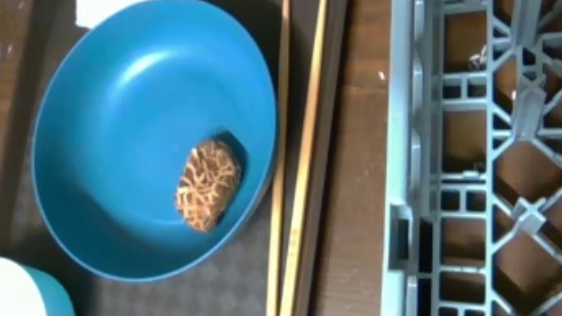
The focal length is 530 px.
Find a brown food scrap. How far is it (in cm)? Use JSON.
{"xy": [210, 176], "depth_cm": 36.7}
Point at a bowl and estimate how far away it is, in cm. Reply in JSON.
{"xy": [159, 85], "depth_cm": 42.6}
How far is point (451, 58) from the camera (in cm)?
33.2
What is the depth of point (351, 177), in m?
0.353
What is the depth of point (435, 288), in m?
0.304
